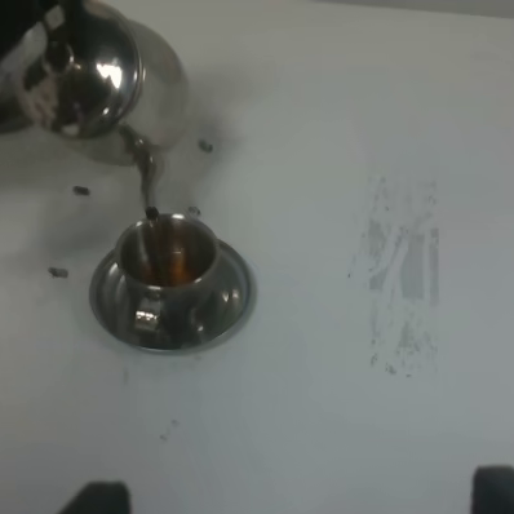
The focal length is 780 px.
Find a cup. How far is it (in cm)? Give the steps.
Pixel: (167, 257)
Edges: (154, 337), (173, 215)
Size in pixels = sqrt((173 - 154)^2 + (337 - 215)^2) = 123 px
Real size: about 7.4 cm
Distance from the camera = focal length * real size / size in pixels = 780 * 7.4 / 123 = 46.9 cm
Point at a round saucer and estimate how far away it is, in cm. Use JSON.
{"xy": [227, 306], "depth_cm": 45.2}
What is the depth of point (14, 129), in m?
0.563
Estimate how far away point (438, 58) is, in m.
0.645
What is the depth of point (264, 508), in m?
0.384
